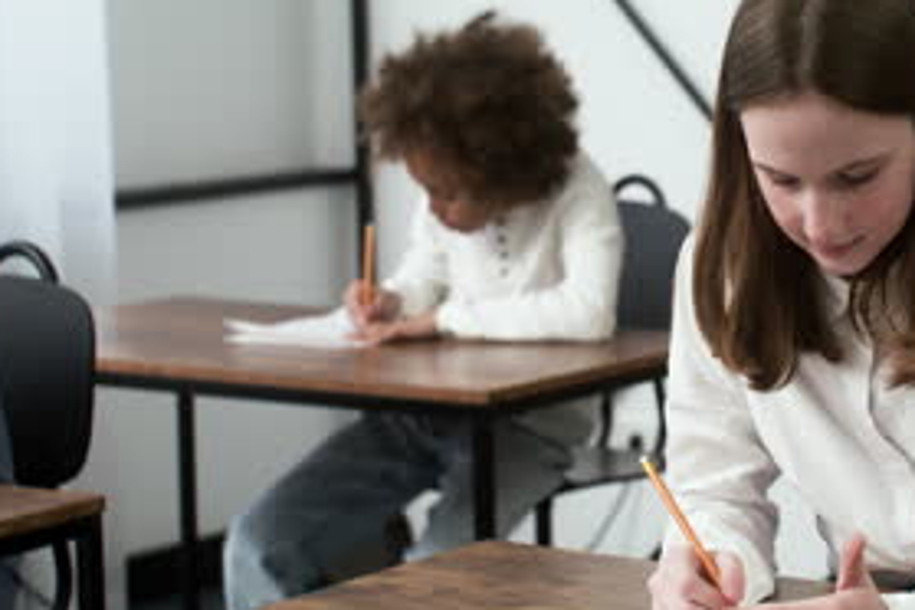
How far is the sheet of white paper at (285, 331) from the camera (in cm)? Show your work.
Opposite edges: (226, 327), (357, 328)
True size ≈ 21.3 cm
Apparent size = √((357 − 226)² + (328 − 327)²) = 131 px
Focal length ≈ 2090 px
Depth = focal length × true size ÷ apparent size = 2090 × 21.3 ÷ 131 = 339.8 cm
